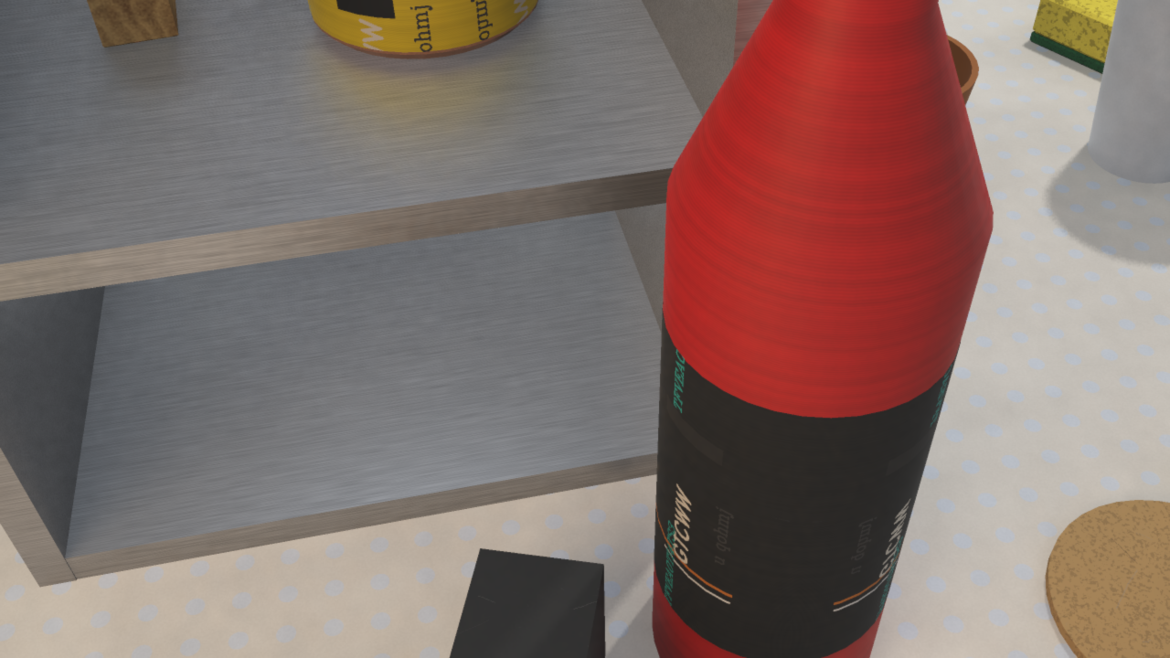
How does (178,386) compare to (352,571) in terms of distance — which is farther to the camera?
(178,386)

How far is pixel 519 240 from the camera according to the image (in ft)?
1.75

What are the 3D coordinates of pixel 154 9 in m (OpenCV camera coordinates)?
(-0.153, -0.113, 0.402)

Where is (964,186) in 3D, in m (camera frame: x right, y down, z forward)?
(0.082, -0.031, 0.243)

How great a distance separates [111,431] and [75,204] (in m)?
0.14

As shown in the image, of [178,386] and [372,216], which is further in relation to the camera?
[178,386]

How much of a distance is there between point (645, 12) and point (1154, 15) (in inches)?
10.22

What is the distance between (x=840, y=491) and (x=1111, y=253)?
1.056 ft

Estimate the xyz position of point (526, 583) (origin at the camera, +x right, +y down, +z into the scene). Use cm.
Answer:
(-1.8, 7.8, 34.8)

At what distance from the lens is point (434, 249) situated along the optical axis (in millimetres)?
530

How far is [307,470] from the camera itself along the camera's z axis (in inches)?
17.12

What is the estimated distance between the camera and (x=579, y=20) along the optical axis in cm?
41.3

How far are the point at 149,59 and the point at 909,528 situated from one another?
0.32m

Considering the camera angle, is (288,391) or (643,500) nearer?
(643,500)

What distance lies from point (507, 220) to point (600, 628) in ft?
0.43

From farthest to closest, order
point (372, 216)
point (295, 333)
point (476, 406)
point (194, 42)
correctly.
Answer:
1. point (295, 333)
2. point (476, 406)
3. point (194, 42)
4. point (372, 216)

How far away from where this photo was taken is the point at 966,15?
2.316 ft

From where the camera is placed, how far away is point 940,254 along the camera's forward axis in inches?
9.54

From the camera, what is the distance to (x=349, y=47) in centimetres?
40.1

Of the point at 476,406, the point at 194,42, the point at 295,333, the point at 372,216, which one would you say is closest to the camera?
the point at 372,216

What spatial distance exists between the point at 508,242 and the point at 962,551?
0.24m

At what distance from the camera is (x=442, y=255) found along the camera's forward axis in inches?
20.74

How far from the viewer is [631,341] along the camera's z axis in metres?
0.48
